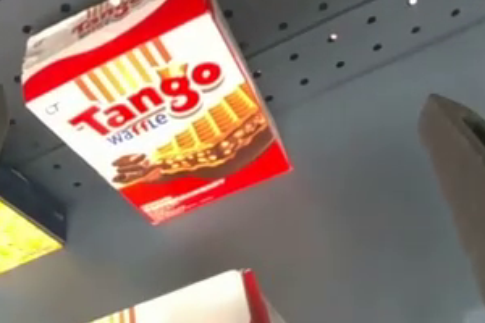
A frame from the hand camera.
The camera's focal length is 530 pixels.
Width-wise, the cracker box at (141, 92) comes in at 10.0 cm.
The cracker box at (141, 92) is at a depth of 26.0 cm.
